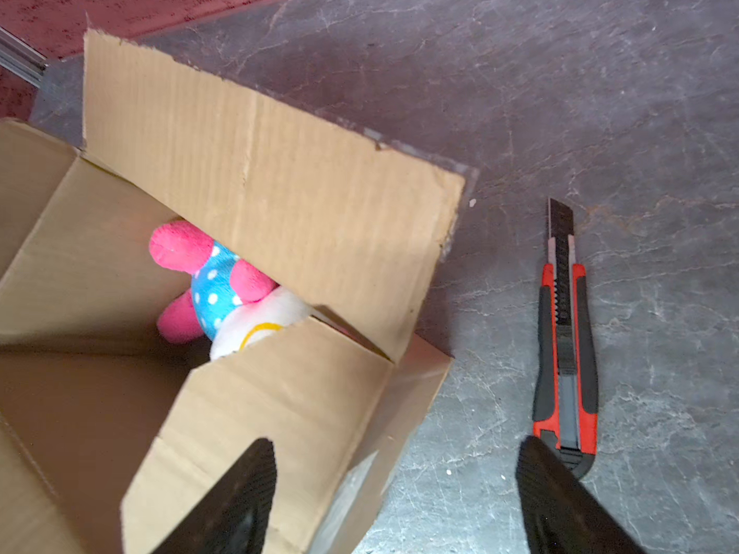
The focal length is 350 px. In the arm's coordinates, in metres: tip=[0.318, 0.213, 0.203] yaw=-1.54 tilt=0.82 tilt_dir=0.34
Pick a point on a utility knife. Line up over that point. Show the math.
Utility knife: pixel (565, 345)
Going straight down, the gripper lands at: (467, 404)
Error right in the image ≈ 0.071 m
Error up in the image ≈ 0.039 m
Image right, in the arm's axes = (cos(yaw), sin(yaw)) = (cos(-1.54), sin(-1.54)) = (0.031, -1.000)
Image up, in the arm's axes = (-sin(yaw), cos(yaw)) = (1.000, 0.031)
Move = error right × image right + error up × image up = 0.071 × (0.031, -1.000) + 0.039 × (1.000, 0.031) = (0.041, -0.070) m
New position = tip + move = (0.318, 0.213) + (0.041, -0.070) = (0.359, 0.143) m
Length of the move = √(0.041² + (-0.070)²) = 0.081 m
Already lined up (within 0.02 m)? 0.081 ≥ 0.02, so no
